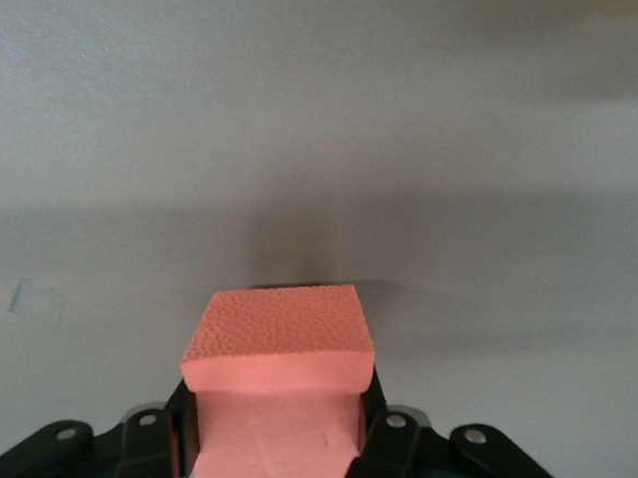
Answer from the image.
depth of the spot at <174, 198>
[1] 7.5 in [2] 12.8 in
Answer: [1] 7.5 in
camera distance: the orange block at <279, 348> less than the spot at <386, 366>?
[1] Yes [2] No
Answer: [1] Yes
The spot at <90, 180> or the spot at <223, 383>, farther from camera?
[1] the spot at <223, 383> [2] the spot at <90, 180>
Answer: [2] the spot at <90, 180>
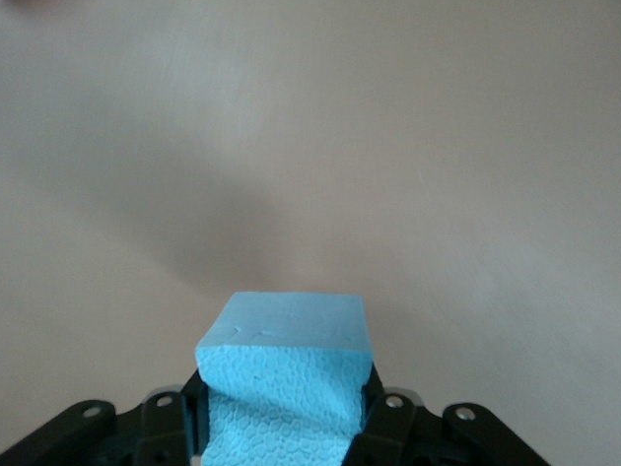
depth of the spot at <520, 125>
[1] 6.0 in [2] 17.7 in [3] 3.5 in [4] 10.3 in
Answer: [4] 10.3 in
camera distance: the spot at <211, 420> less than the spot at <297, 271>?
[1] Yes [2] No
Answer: [1] Yes
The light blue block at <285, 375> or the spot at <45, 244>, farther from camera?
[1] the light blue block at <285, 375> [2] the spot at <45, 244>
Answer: [2] the spot at <45, 244>
